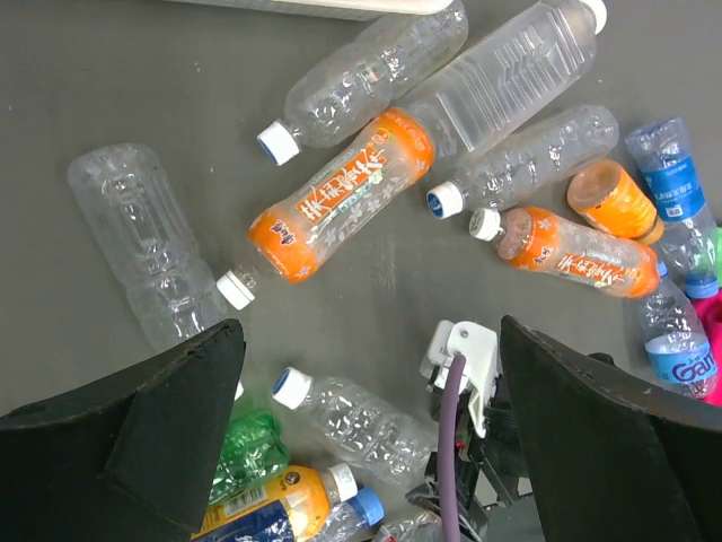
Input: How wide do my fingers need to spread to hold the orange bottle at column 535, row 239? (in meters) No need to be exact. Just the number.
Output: 0.05
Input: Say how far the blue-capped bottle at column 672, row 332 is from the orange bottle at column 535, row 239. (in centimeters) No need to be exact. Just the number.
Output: 23
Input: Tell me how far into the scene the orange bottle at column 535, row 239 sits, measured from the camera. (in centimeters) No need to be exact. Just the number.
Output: 42
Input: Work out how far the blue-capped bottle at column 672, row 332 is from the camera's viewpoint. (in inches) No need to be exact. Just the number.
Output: 20
